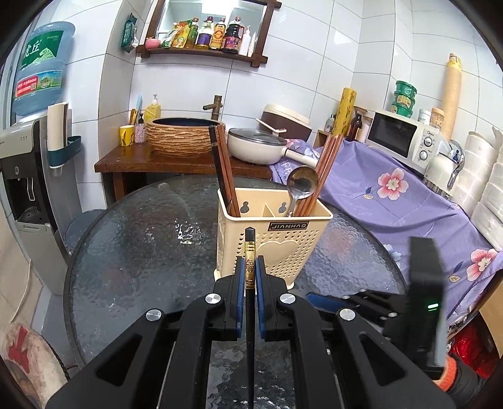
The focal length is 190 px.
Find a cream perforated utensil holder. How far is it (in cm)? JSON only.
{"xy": [273, 239], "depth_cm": 23.3}
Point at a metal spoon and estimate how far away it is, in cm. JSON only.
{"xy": [301, 186], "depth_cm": 26.5}
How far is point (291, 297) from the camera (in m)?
0.078
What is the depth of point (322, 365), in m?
0.042
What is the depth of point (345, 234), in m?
0.514
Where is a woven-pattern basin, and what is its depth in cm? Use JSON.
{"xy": [182, 138], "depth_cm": 69.8}
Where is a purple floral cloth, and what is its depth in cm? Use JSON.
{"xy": [393, 195], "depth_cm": 68.7}
